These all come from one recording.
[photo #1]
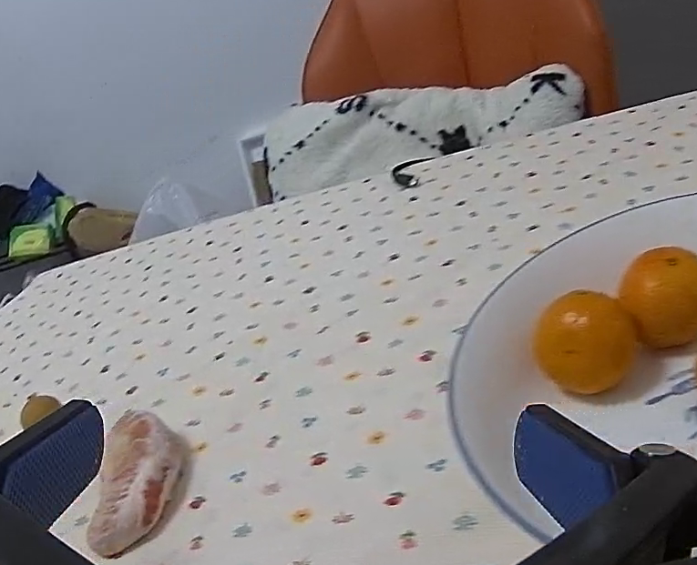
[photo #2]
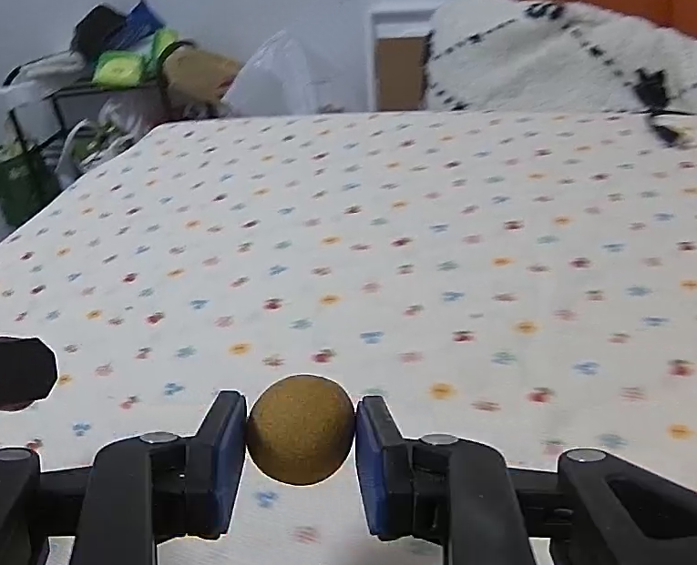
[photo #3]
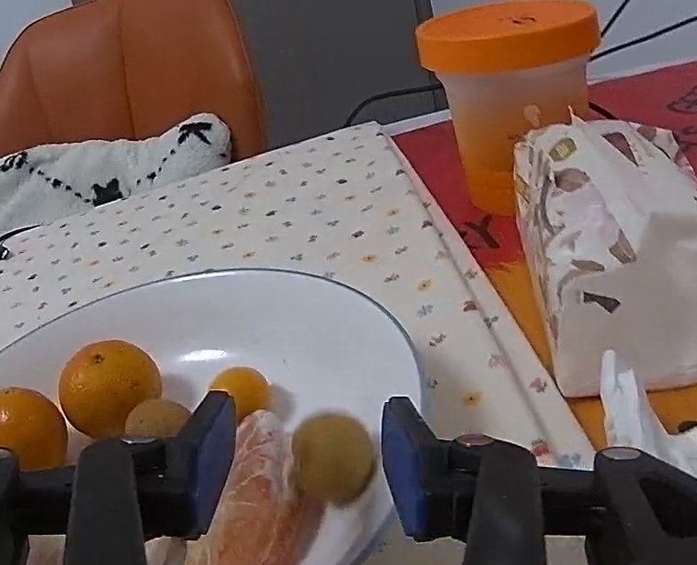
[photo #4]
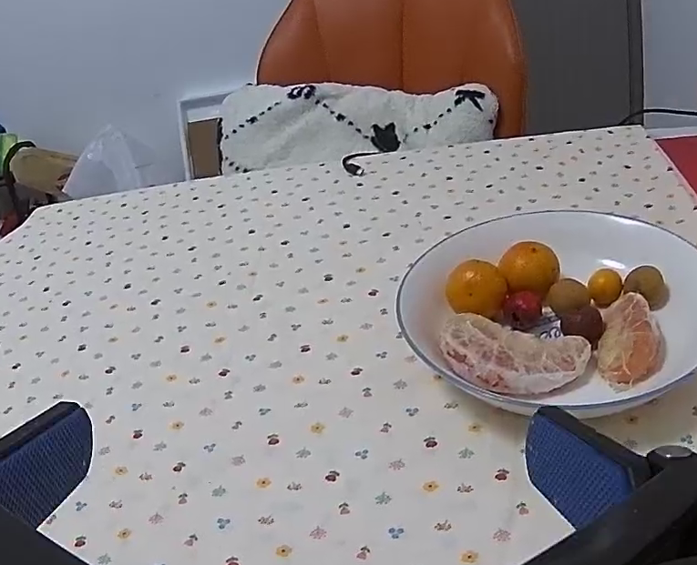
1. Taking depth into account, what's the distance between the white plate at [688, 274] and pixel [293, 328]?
26.7 cm.
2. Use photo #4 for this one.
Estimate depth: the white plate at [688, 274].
39.9 cm.
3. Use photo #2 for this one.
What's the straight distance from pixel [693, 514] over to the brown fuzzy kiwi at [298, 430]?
7.6 cm.
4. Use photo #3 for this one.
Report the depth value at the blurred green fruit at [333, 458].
20.2 cm.
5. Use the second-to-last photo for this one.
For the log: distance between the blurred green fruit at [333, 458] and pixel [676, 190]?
15.0 cm.
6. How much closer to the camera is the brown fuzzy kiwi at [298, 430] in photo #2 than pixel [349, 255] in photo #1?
31.6 cm.
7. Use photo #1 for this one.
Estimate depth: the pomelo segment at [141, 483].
27.2 cm.
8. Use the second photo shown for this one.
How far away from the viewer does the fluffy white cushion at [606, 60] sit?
69.8 cm.
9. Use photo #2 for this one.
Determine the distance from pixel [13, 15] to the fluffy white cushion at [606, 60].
192.4 cm.
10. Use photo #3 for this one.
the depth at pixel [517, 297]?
30.2 cm.
